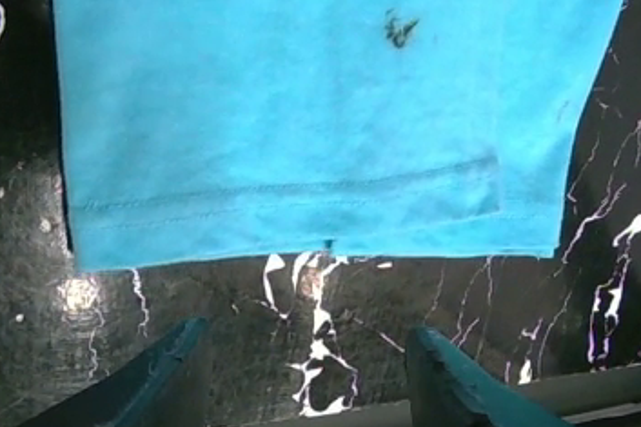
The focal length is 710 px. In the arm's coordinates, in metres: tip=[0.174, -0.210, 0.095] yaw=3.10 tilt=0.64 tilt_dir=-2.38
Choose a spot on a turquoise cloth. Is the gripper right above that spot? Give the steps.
Turquoise cloth: at (336, 17)
Spot straight below the gripper: (187, 215)
Gap right in the picture ~ 0.049 m
Gap up in the picture ~ 0.055 m
Picture right, in the arm's axes = (cos(yaw), sin(yaw)) = (cos(3.10), sin(3.10)) = (-0.999, 0.042)
Picture up, in the arm's axes = (-sin(yaw), cos(yaw)) = (-0.042, -0.999)
Move = gap right * picture right + gap up * picture up = 0.049 * (-0.999, 0.042) + 0.055 * (-0.042, -0.999) = (-0.051, -0.053) m
Goal = tip + move = (0.174, -0.210) + (-0.051, -0.053) = (0.123, -0.263) m
Length of the move = sqrt((-0.051)**2 + (-0.053)**2) = 0.074 m
Lined up (within 0.02 m)? 0.074 >= 0.02, so no
